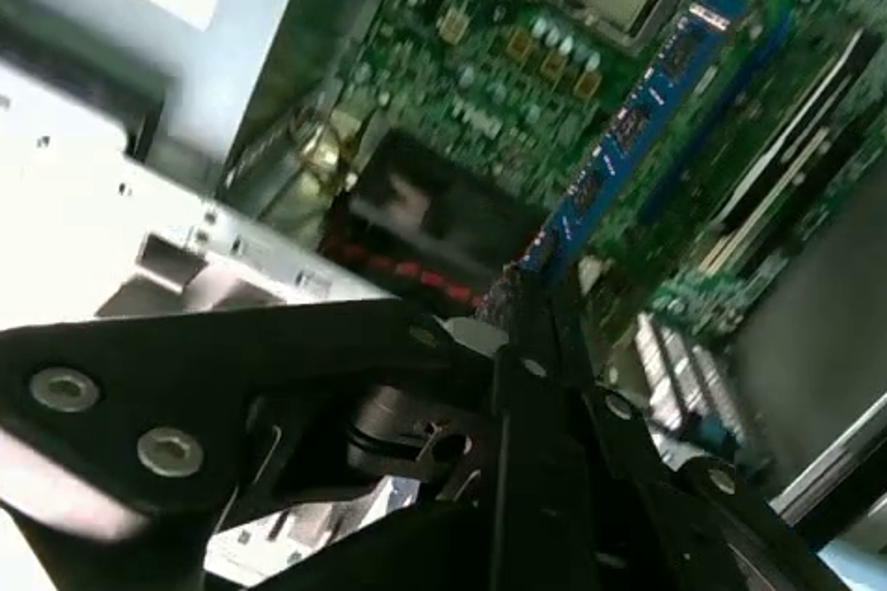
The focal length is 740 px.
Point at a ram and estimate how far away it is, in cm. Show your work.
Location: (640, 114)
Edge pixels: (614, 119), (652, 144)
Span in the image = sqrt((652 - 614)^2 + (144 - 119)^2) = 45 px
Real span ≈ 1.0 cm
Distance from the camera = focal length * real span / span in the image = 740 * 1.0 / 45 = 16.4 cm
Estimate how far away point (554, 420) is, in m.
0.109
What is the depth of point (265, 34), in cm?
21.3
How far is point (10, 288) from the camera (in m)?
0.440
